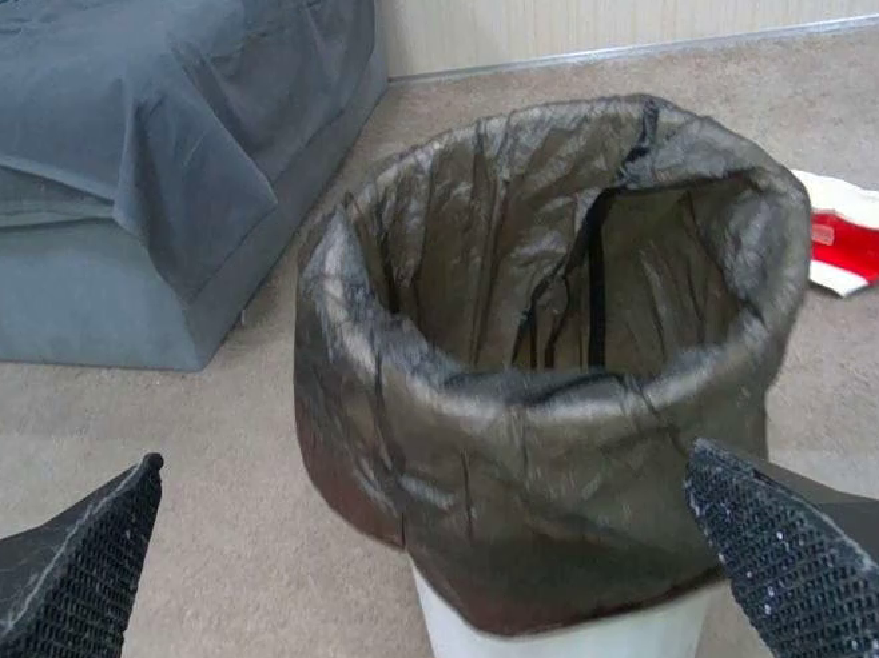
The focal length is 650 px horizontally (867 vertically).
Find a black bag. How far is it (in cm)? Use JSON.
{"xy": [555, 296], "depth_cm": 51.7}
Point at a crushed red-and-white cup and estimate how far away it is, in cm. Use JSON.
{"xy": [866, 230], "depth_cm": 66.4}
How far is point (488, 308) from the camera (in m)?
0.530
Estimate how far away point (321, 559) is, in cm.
62.3
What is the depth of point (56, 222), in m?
0.814
